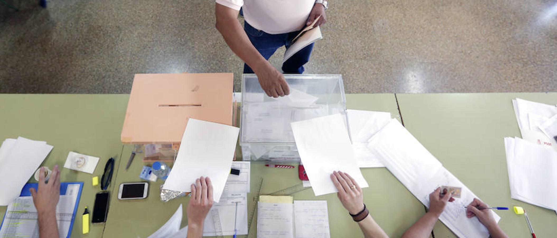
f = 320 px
the ruler near x=290, y=190 further than 2700 millimetres from cam
A) No
B) Yes
Answer:
A
How much is the distance from the ruler near x=290, y=190 to the transparent ballot box near x=283, y=112?
A) 164 millimetres
B) 284 millimetres
Answer:
B
Distance from the blue pen near x=492, y=208 to the white ballot paper near x=204, y=156?
A) 477 millimetres
B) 2165 millimetres
C) 1016 millimetres
Answer:
C
Report the depth value at the white ballot paper near x=204, y=156.
A) 548 millimetres
B) 1030 millimetres
Answer:
B
Point x=496, y=160 to the orange cardboard ballot box near x=174, y=105, how far?
A) 1218 millimetres
B) 571 millimetres
C) 834 millimetres
D) 391 millimetres
Answer:
A
How far off is point x=113, y=178 from point x=510, y=166?
A) 2567 millimetres
B) 7750 millimetres
C) 4460 millimetres
D) 1478 millimetres
Answer:
D
Compared with point x=510, y=166, is the orange cardboard ballot box near x=174, y=105 closer to the camera?
A) Yes
B) No
Answer:
A
